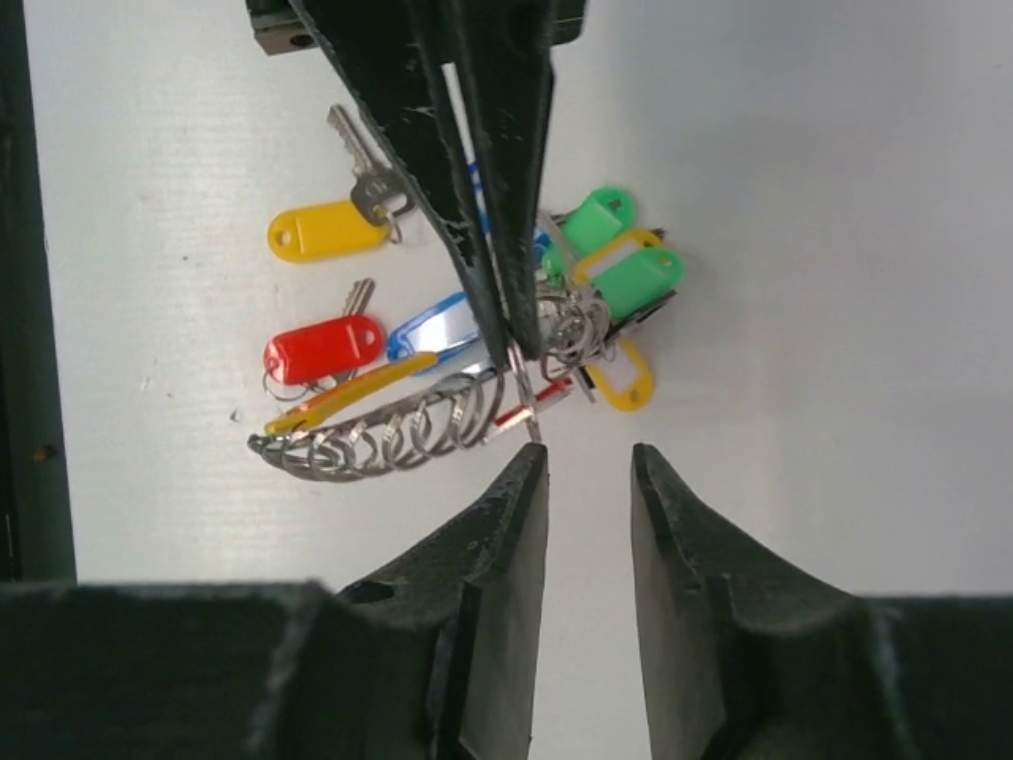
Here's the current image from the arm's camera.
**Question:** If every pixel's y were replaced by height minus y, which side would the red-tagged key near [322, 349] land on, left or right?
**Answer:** left

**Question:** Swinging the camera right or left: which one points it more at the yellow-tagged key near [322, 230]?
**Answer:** left

